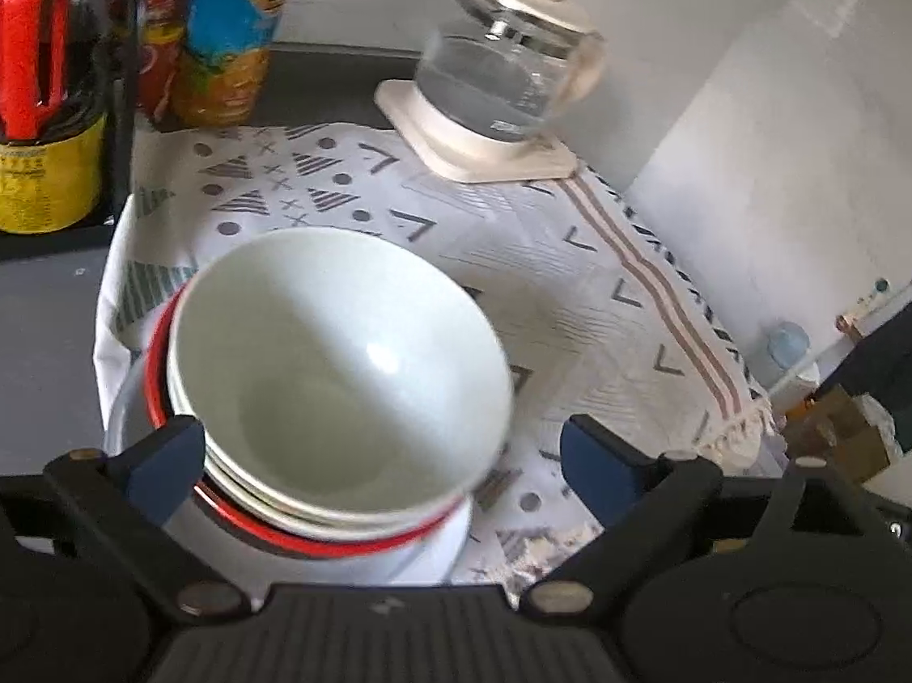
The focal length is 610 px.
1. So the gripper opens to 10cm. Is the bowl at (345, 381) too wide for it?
yes
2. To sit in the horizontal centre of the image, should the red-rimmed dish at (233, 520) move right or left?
right
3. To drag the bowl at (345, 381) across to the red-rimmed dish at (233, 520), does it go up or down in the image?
down
